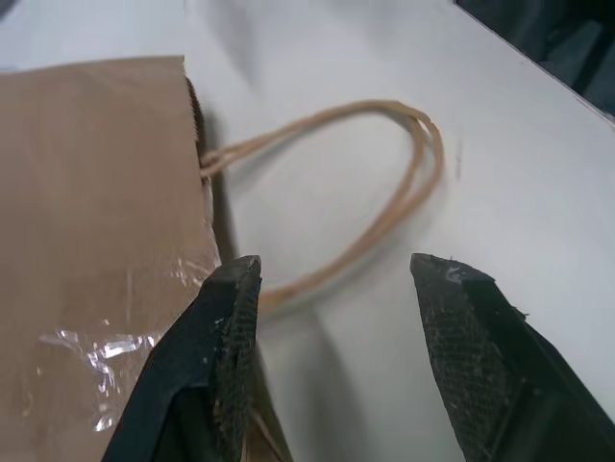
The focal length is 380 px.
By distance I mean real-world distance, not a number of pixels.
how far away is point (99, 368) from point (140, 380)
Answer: About 2.7 in
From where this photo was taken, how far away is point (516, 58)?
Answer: About 5.7 in
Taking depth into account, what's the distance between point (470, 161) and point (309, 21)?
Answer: About 5.0 in
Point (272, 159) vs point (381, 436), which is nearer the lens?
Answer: Point (381, 436)
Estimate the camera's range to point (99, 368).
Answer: About 4.6 in
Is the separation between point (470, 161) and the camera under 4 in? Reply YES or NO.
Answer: NO
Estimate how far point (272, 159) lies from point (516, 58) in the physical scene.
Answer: About 4.3 in
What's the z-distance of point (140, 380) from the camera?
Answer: About 2.4 in
